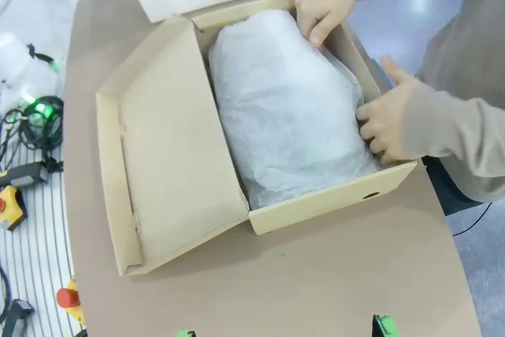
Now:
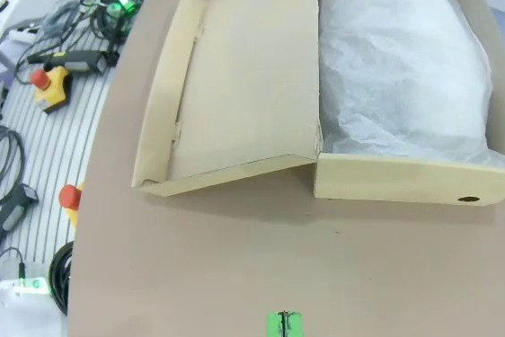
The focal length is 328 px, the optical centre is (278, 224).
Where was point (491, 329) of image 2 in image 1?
[429, 279]
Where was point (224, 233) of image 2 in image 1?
[201, 283]
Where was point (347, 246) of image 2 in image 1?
[296, 260]
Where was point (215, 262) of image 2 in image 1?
[203, 308]
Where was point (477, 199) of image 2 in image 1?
[378, 192]
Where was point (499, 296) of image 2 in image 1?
[425, 253]
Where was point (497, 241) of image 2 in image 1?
[408, 214]
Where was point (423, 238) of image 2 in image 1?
[350, 234]
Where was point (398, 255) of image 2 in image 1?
[336, 253]
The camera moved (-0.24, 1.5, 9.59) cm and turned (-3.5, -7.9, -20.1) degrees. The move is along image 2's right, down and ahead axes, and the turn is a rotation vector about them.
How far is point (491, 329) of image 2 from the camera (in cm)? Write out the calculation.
Match in image 1: (429, 279)
Lens distortion: too large to triangulate
Estimated depth ≈ 27.4 cm
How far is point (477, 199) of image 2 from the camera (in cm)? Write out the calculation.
Match in image 1: (378, 192)
Lens distortion: too large to triangulate
Estimated depth ≈ 27.3 cm
